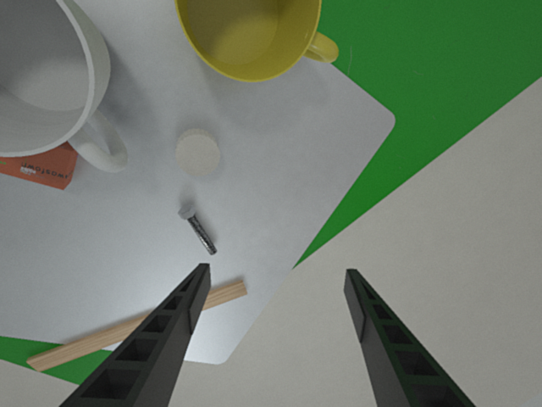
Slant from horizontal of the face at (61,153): 0 deg
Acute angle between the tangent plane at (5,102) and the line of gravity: 9 deg
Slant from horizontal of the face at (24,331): 0 deg
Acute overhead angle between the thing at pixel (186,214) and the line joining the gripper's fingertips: 68 deg
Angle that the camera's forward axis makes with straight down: 32 deg
